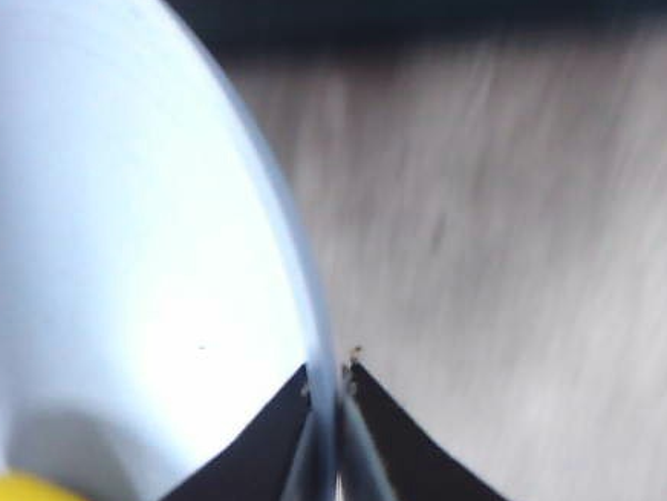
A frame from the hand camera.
estimated 3D distance, the spot at pixel 207,91 to the spot at pixel 121,62 (meters):
0.043
the spot at pixel 17,284 depth value (meters):
0.191
depth reading for the spot at pixel 297,454 (meters):
0.096
the spot at pixel 121,62 depth (from camera) (meters):
0.152
3D dist the spot at pixel 17,284 to the spot at pixel 586,464 (meters):
0.171
